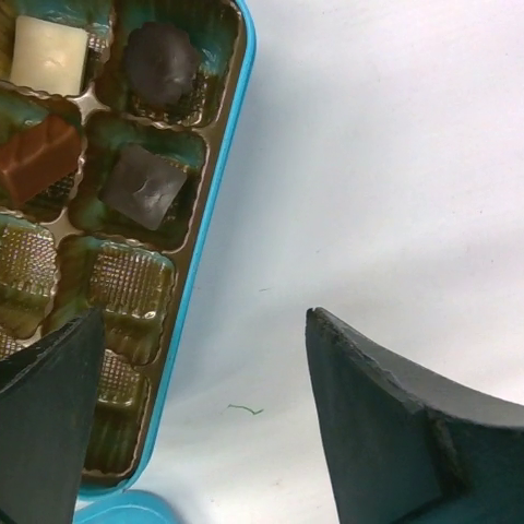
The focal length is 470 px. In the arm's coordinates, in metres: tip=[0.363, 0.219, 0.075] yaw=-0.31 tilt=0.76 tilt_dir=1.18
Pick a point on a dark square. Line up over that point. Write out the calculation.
Dark square: pixel (144, 182)
Spot straight below the gripper: (194, 282)
Offset right in the picture ≈ -0.019 m
Offset up in the picture ≈ 0.043 m
Picture right, in the arm's axes = (cos(yaw), sin(yaw)) = (cos(-0.31), sin(-0.31)) = (0.952, -0.305)
Picture up, in the arm's axes = (-sin(yaw), cos(yaw)) = (0.305, 0.952)
Move = offset right · picture right + offset up · picture up = -0.019 · (0.952, -0.305) + 0.043 · (0.305, 0.952) = (-0.005, 0.047) m
Target = tip + move = (0.363, 0.219) + (-0.005, 0.047) = (0.358, 0.266) m
Distance to move = √((-0.005)² + 0.047²) = 0.047 m
Lined up before the move (within 0.02 m)? 0.047 ≥ 0.02, so no
